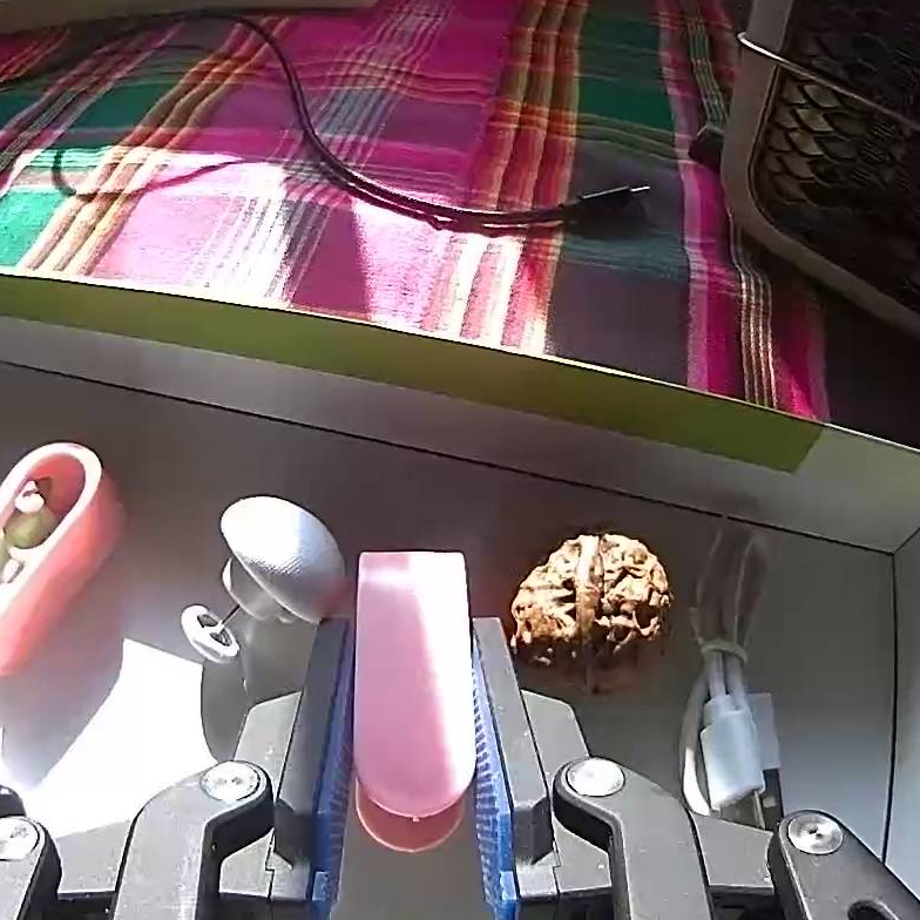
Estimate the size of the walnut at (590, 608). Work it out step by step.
Actual size ≈ 2.6 cm
Endpoints: (580, 689), (600, 533)
Size in pixels = √((600 - 580)² + (689 - 533)²) = 157 px
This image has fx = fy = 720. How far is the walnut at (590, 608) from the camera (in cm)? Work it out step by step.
Depth = focal length · actual size / size in pixels = 720 · 2.6 / 157 = 11.9 cm
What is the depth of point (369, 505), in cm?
14.5
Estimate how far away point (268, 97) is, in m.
0.242
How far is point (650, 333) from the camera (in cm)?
17.1
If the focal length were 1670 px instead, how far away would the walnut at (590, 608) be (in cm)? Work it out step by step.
Depth = focal length · actual size / size in pixels = 1670 · 2.6 / 157 = 27.7 cm
